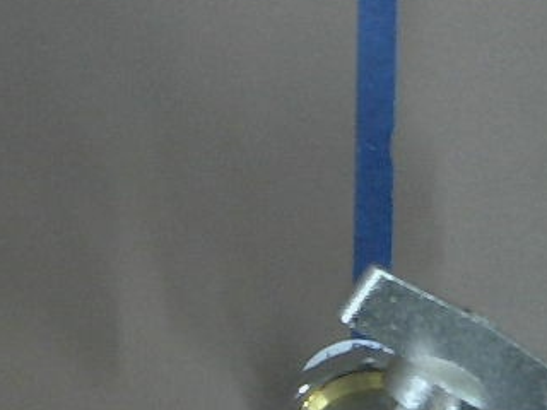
Find the distance between point column 277, row 21 and the camera. Report lengths in inches. -> 7.8
What is the distance between the camera and point column 132, row 108 (inches)? -> 7.9
Distance, point column 277, row 21 to point column 74, row 404 (inches)? -> 4.3
Say which is more distant from the camera: point column 532, row 404 or point column 402, row 216. -> point column 402, row 216
